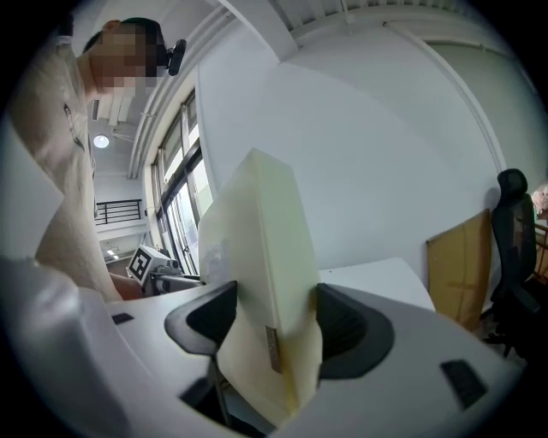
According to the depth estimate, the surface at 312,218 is 76 cm from the camera.
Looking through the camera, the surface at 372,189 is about 58 cm away.
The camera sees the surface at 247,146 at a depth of 95 cm.
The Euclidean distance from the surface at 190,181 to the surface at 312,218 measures 209 cm.
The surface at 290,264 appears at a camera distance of 8 cm.
